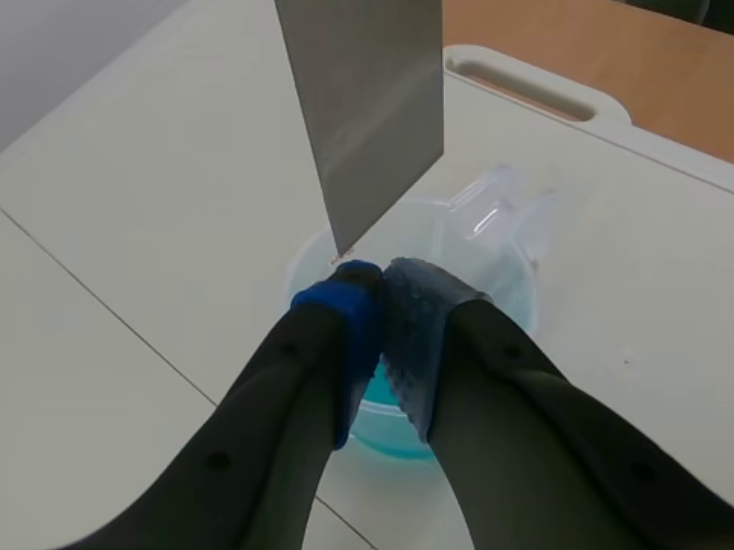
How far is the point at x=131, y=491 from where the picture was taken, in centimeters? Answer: It's roughly 27.8 cm from the lens.
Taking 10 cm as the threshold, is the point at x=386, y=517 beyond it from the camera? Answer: Yes.
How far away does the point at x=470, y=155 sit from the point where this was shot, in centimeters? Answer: It's 35.1 cm away.
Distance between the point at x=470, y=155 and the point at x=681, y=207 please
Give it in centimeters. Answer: Straight line: 11.3 cm.
